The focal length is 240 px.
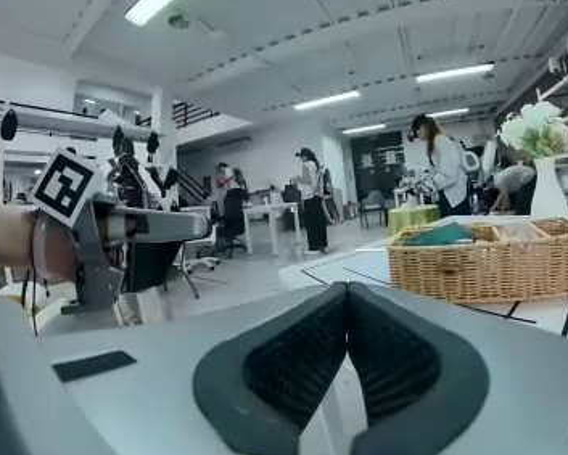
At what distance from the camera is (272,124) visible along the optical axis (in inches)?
201.12

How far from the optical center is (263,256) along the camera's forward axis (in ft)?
13.215

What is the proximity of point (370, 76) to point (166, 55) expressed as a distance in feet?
11.112

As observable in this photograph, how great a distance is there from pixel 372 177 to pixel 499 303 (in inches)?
196.66

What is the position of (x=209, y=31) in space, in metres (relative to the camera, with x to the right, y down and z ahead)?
(-0.890, -1.938, 2.013)

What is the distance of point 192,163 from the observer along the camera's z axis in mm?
5800

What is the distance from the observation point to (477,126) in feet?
12.517

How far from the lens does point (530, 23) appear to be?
4.415ft

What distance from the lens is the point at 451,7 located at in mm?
1445

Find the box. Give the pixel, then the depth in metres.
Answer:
(491, 261), 0.261 metres

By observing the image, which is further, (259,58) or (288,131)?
(288,131)

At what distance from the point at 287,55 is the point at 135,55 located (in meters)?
2.155

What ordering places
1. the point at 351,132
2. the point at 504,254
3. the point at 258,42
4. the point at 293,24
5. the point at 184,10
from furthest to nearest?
the point at 351,132 → the point at 258,42 → the point at 293,24 → the point at 184,10 → the point at 504,254

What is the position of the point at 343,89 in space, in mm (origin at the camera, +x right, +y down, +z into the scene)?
(1090, -2701, 4119)

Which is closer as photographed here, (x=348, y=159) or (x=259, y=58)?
(x=259, y=58)

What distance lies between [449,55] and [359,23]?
1.906 meters

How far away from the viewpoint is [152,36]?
2341mm

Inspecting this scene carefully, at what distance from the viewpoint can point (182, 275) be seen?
3.413 meters
